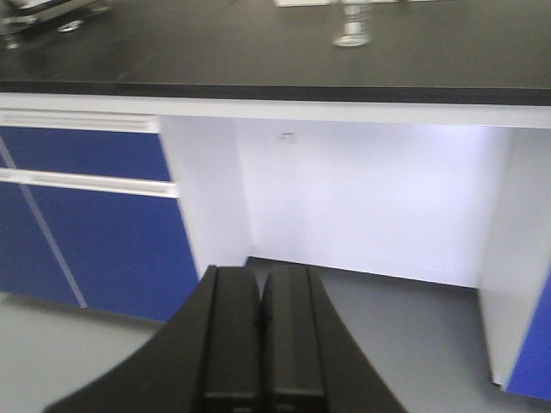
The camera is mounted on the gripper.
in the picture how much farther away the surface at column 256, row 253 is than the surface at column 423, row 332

214 mm

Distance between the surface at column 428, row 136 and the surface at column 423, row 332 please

515 mm

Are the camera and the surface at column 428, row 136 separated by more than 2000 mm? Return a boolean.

false

